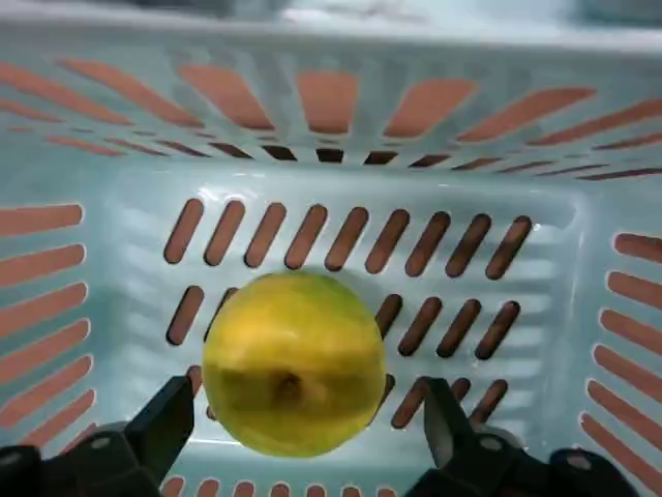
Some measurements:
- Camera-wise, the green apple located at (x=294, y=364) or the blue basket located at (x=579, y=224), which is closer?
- The green apple, it seems.
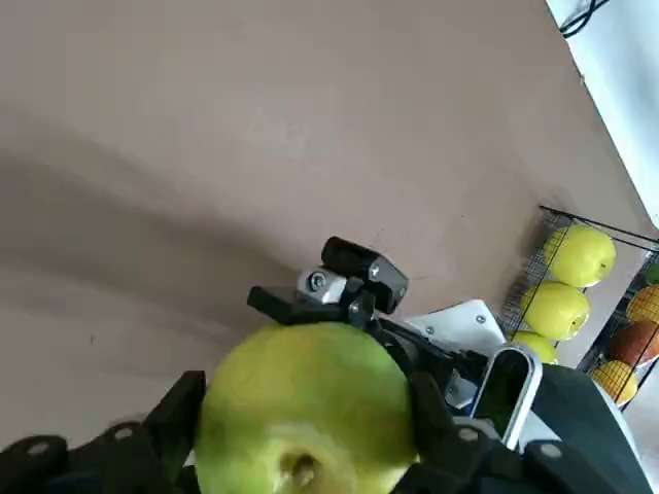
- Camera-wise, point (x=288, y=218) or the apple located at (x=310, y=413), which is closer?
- The apple located at (x=310, y=413), it seems.
